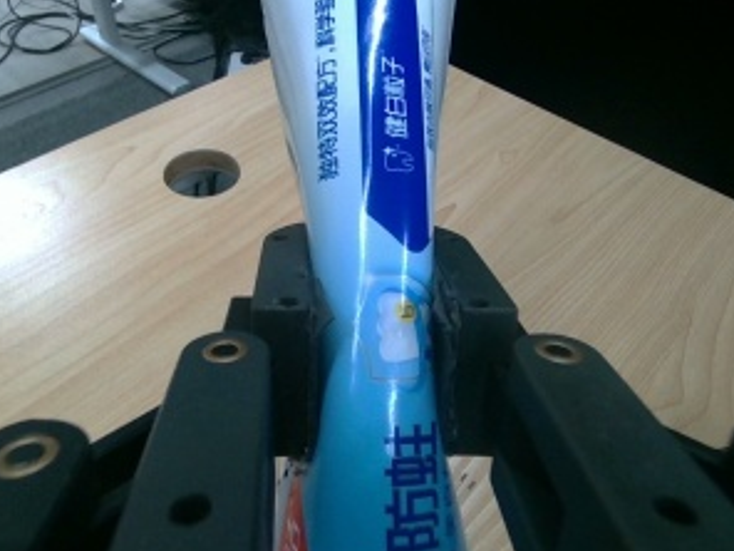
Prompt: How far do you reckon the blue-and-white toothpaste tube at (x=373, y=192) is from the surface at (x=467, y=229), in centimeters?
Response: Looks like 25.5 centimeters.

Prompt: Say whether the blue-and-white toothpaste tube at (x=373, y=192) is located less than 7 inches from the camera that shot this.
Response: yep

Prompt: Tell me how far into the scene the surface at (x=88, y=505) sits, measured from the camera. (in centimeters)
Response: Looks like 5.9 centimeters.

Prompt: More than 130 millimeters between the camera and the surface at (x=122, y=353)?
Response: yep

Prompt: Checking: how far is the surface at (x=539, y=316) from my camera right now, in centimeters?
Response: I'd say 29.7 centimeters.

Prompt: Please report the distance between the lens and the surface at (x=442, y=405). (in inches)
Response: That's 3.4 inches.

